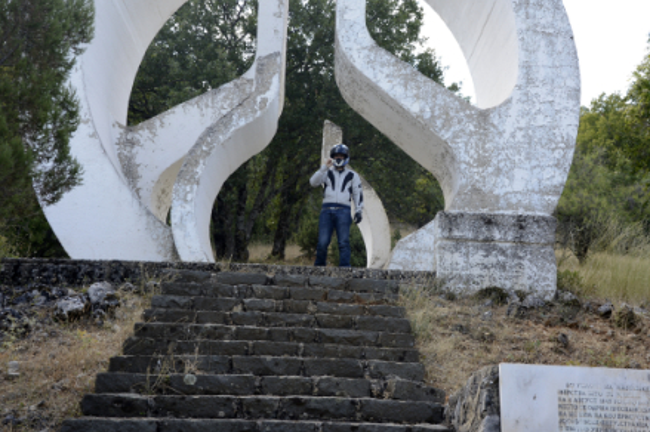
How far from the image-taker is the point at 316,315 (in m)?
5.91

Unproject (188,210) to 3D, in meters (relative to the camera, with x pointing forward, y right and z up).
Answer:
(8.07, -1.63, 0.06)

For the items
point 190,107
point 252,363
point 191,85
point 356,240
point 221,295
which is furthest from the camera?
point 356,240

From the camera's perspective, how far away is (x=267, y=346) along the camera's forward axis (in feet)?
17.5

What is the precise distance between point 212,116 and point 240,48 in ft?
28.2

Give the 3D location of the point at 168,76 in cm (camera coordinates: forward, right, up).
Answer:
(1679, -392, 349)

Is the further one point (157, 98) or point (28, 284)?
point (157, 98)

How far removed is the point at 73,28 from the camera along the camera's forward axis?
212 inches

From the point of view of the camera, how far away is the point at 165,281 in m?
6.57

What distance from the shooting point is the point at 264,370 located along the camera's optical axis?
506 cm

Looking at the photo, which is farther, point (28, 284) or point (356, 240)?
point (356, 240)

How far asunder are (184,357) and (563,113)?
5263 mm

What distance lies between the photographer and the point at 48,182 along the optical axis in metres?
5.84

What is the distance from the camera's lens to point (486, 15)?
8854 millimetres

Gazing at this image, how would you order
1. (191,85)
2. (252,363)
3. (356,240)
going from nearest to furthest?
(252,363) < (191,85) < (356,240)

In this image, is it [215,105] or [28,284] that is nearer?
[28,284]

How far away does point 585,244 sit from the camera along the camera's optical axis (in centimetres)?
1064

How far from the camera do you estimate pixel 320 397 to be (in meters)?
4.65

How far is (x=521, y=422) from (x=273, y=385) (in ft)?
6.26

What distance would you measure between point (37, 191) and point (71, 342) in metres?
2.04

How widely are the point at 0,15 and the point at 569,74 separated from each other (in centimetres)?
610

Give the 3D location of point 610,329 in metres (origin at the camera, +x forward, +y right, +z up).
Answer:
(6.69, 2.85, -1.13)

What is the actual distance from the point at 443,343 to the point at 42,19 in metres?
4.02
